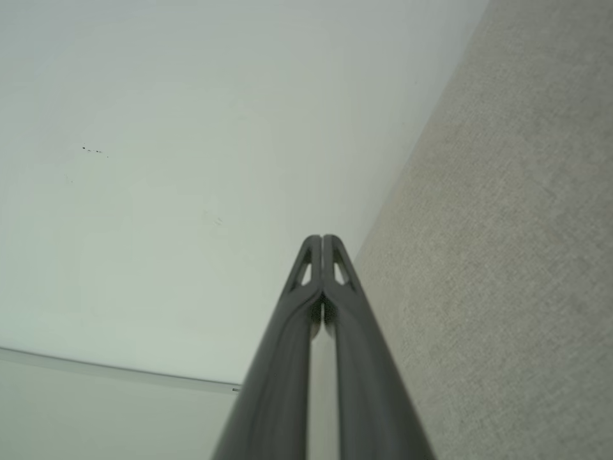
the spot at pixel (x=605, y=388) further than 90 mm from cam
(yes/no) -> Yes
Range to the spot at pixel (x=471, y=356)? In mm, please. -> The camera is 194 mm from the spot at pixel (x=471, y=356).
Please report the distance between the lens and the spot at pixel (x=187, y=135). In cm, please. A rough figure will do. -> Estimated at 58 cm.
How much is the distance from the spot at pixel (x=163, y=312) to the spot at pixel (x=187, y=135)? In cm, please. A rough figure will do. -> They're about 52 cm apart.
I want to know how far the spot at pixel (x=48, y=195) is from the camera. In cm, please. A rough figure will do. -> About 66 cm from the camera.
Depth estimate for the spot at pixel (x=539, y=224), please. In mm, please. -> Looks like 169 mm.
